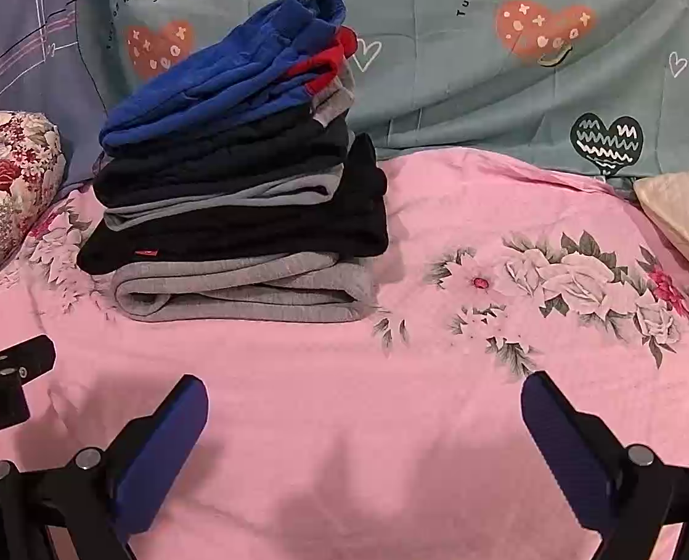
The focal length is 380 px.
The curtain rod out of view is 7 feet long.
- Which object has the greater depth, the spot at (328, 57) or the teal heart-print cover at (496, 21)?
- The more distant is the teal heart-print cover at (496, 21).
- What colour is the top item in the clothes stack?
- Mostly blue
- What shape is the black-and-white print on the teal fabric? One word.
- Heart
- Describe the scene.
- A stack of folded clothes in blue, black and grey sits on a pink sheet with a floral print. Behind it is a teal fabric with hearts, and parts of cushions show at the left and right edges. Black gripper fingers with dark blue pads reach in from the bottom.
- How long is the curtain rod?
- The curtain rod is 7 feet long.
